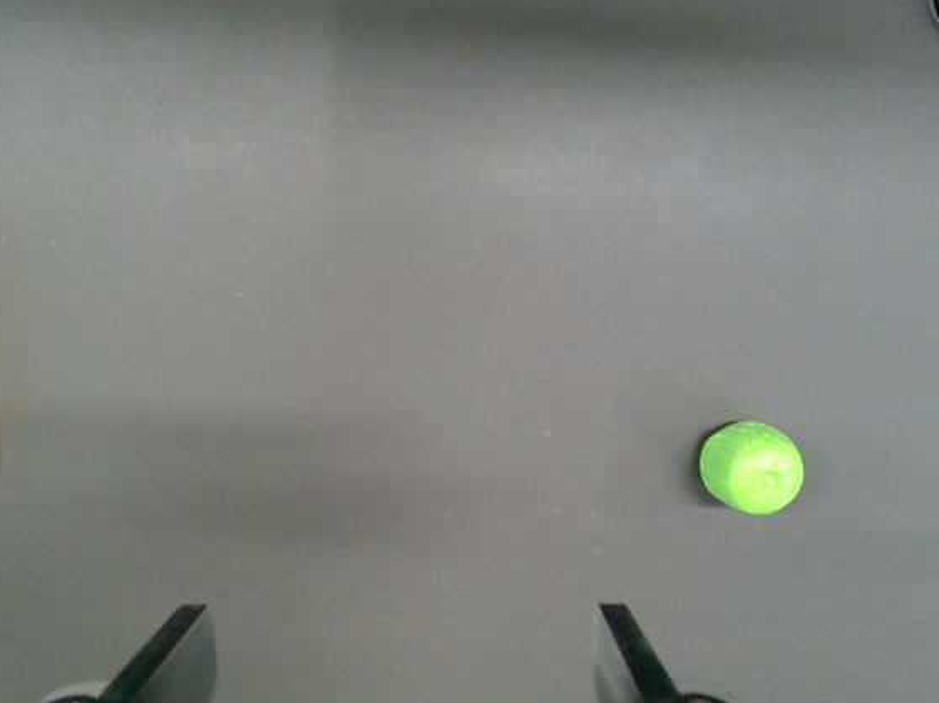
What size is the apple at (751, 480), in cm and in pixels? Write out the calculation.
Actual span ≈ 7.8 cm
Endpoints: (751, 420), (751, 514)
Apparent span = 514 - 420 = 94 px
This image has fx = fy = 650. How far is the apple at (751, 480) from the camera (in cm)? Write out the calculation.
Depth = focal length * actual span / apparent span = 650 * 7.8 / 94 = 53.9 cm
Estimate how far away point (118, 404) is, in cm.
58.0
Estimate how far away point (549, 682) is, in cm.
63.0
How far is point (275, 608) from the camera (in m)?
0.620
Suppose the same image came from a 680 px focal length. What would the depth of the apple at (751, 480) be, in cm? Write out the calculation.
Depth = focal length * actual span / apparent span = 680 * 7.8 / 94 = 56.4 cm
